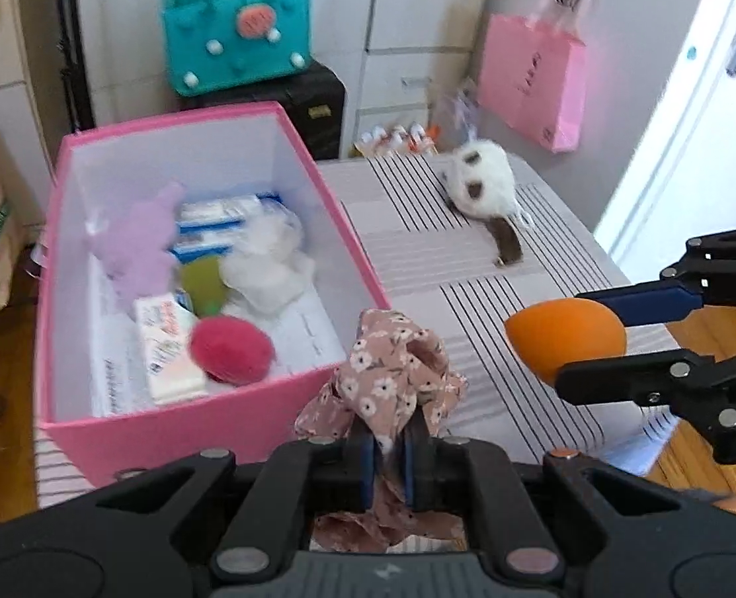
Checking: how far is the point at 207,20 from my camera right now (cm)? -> 78.2 cm
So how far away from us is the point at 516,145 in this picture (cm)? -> 122.3 cm
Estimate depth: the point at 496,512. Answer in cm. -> 7.5 cm
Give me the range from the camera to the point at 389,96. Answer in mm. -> 1327 mm
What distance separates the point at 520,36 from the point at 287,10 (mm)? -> 547 mm
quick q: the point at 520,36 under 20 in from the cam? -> No
